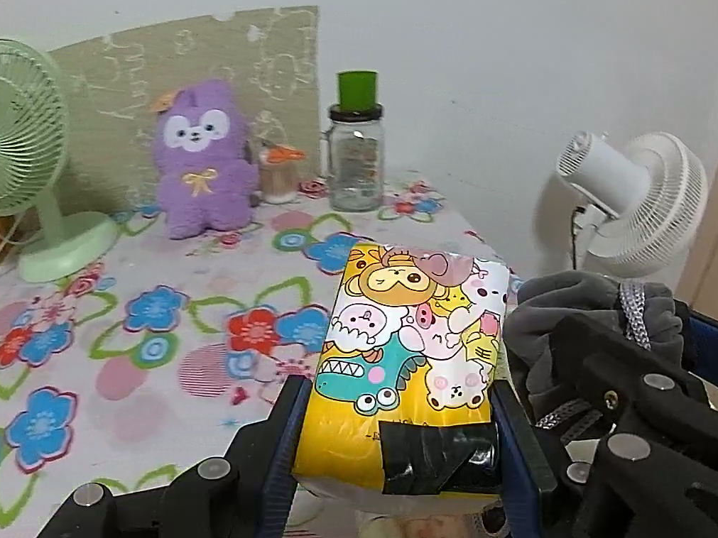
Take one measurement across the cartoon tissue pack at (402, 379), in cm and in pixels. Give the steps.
Actual size ~ 4.4 cm
Edge pixels: (319, 361), (488, 399)
Size in pixels = sqrt((488 - 319)**2 + (399 - 361)**2) = 173 px
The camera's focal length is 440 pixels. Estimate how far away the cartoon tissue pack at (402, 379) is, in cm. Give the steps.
Depth = focal length * actual size / size in pixels = 440 * 4.4 / 173 = 11.2 cm
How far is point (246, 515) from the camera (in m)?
0.068
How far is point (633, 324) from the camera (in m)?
0.113
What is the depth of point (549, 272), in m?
1.000
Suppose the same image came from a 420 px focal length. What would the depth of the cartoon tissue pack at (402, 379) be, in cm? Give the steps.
Depth = focal length * actual size / size in pixels = 420 * 4.4 / 173 = 10.7 cm
